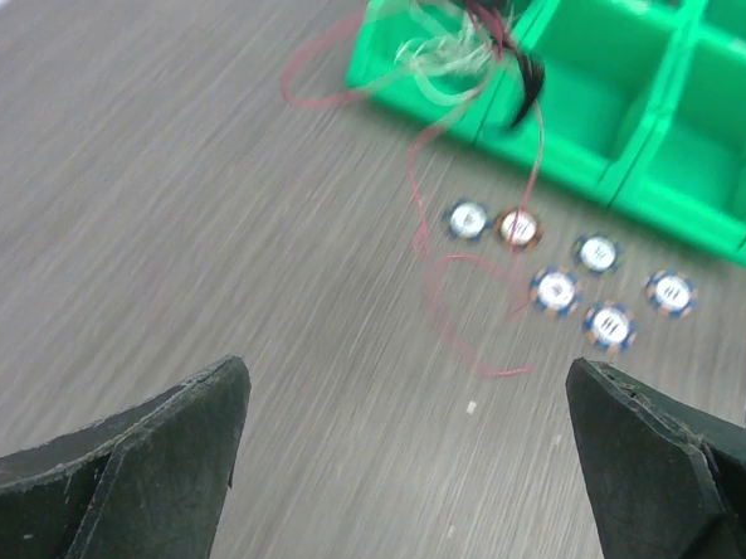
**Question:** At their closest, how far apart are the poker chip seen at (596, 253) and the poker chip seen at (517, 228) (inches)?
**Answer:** 1.1

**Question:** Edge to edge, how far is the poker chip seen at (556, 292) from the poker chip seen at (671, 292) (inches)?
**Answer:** 2.3

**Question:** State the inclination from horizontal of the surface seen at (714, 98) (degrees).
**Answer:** 86

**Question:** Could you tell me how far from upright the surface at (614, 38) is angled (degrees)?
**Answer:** 3

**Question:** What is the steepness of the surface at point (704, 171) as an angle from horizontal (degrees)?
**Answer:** 1

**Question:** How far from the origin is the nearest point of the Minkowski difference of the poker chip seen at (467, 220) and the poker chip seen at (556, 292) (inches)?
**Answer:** 2.2

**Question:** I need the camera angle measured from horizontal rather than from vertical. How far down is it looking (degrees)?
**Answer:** 60

